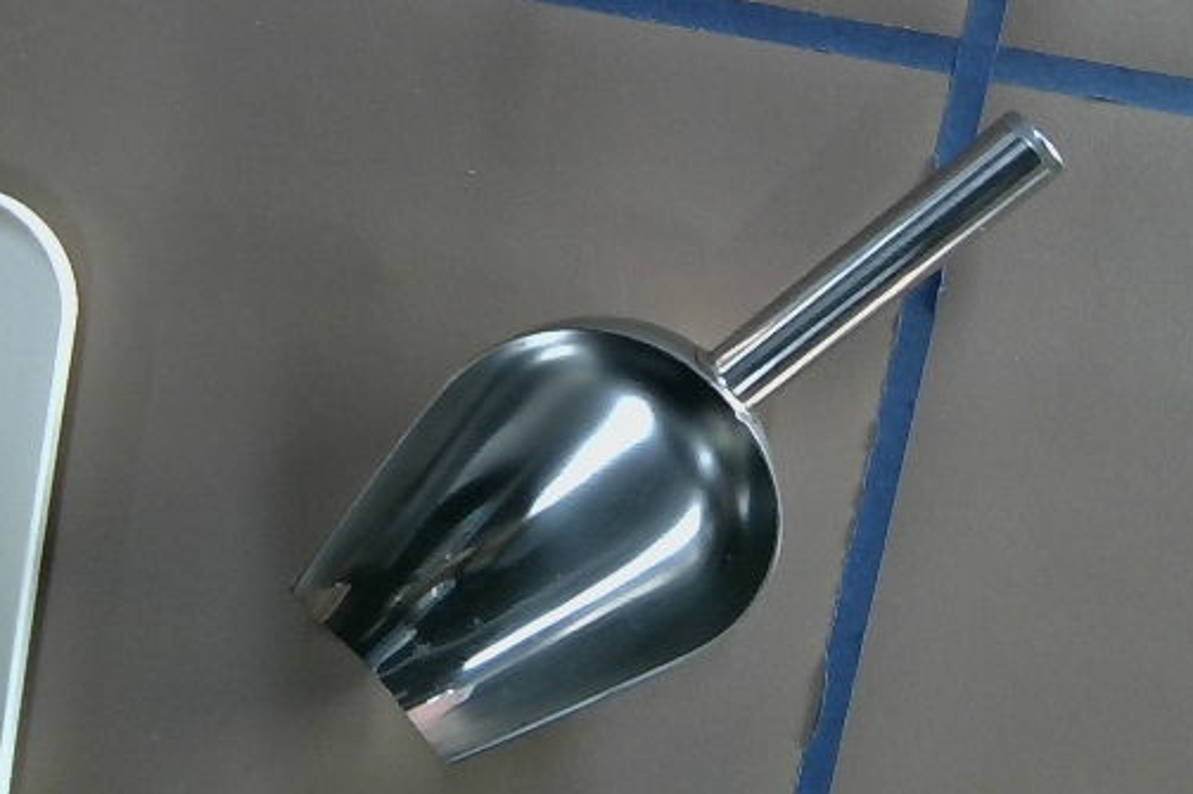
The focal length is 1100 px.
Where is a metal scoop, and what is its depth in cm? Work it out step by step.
Location: (565, 527)
Opposite edges: (388, 686), (1017, 116)
Apparent size = √((1017 − 388)² + (686 − 116)²) = 849 px
True size ≈ 23.1 cm
Distance = focal length × true size ÷ apparent size = 1100 × 23.1 ÷ 849 = 29.9 cm
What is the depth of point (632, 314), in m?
0.32
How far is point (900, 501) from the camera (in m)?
0.32
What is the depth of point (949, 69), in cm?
30.5
